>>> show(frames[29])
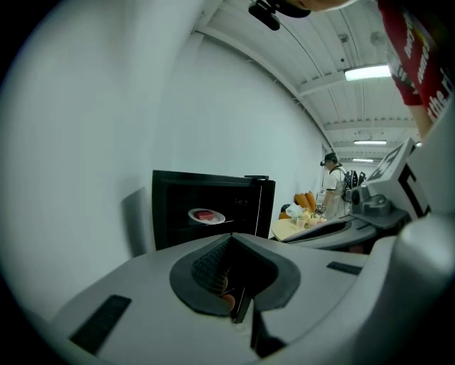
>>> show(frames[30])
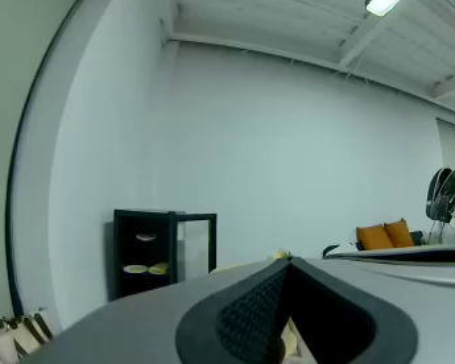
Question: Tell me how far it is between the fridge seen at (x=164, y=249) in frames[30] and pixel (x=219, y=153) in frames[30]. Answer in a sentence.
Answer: It comes to 99.0 centimetres.

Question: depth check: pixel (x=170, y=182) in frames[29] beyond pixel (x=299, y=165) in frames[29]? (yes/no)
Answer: No

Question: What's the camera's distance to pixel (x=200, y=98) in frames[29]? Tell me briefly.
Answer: About 82.6 centimetres from the camera.

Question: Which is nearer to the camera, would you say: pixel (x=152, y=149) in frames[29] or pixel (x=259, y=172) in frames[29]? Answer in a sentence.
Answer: Pixel (x=152, y=149) in frames[29] is closer to the camera.

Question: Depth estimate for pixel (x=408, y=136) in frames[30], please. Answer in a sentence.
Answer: The depth is 201.4 centimetres.

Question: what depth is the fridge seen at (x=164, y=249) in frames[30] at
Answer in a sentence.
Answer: The fridge seen at (x=164, y=249) in frames[30] sits about 127.9 centimetres away.

